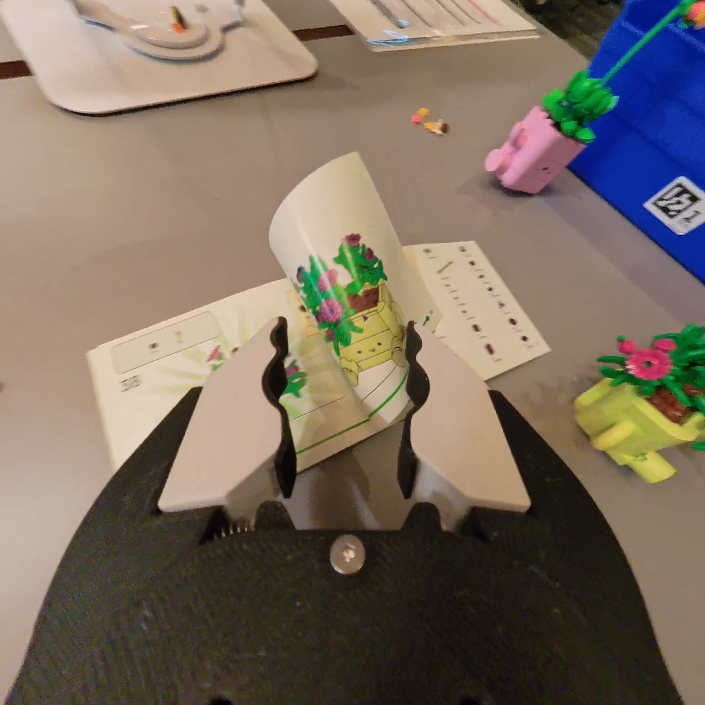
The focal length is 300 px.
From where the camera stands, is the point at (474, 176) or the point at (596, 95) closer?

point at (596, 95)

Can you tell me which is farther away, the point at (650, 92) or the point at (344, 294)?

point at (650, 92)

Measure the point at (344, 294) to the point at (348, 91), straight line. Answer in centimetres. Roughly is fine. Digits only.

28

